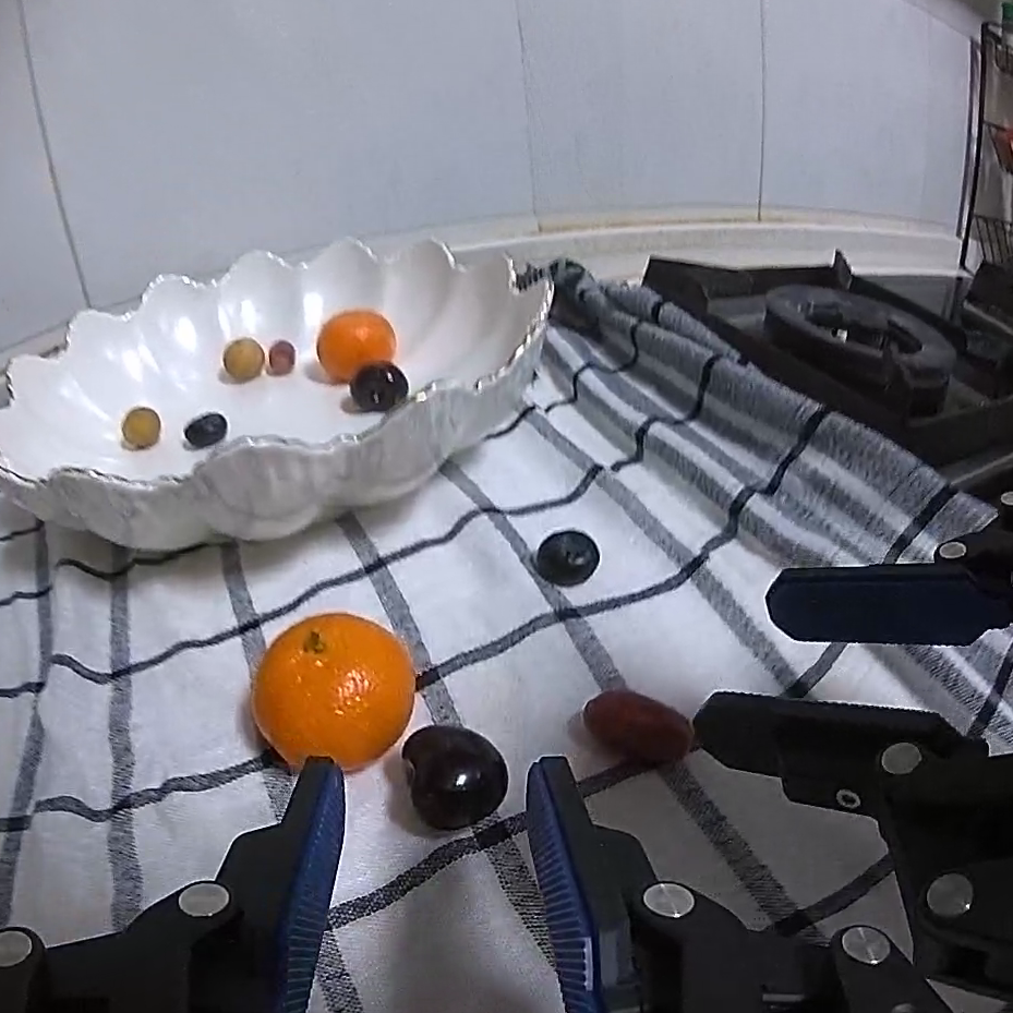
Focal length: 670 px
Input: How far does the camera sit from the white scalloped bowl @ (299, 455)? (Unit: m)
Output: Estimated at 0.204 m.
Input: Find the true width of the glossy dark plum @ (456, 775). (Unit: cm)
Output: Approximately 2.6 cm.
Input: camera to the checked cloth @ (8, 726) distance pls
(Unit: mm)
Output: About 214 mm.
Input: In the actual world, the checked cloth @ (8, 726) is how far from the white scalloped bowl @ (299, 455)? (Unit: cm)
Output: 15.1 cm or so.
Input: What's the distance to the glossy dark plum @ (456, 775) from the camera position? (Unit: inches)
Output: Around 6.6 in.
